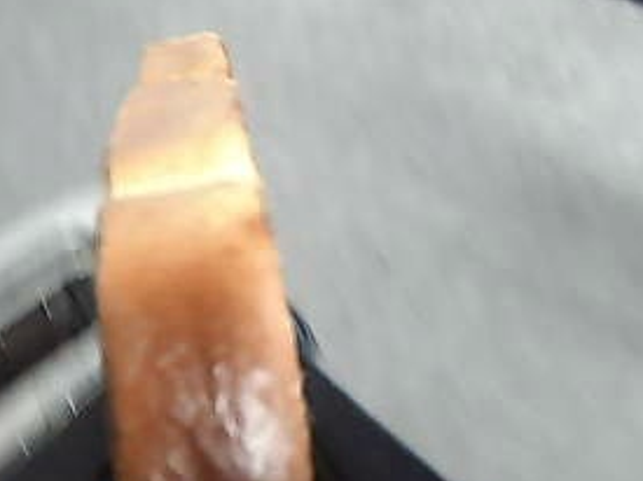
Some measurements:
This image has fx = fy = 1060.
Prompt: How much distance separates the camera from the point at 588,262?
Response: As far as I can tell, the point at 588,262 is 741 mm from the camera.

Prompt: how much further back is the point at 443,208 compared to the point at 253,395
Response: Seen from the camera, the point at 443,208 lies further off than the point at 253,395 by about 665 mm.

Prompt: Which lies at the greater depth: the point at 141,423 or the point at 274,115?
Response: Between the point at 141,423 and the point at 274,115, the more distant from the lens is the point at 274,115.

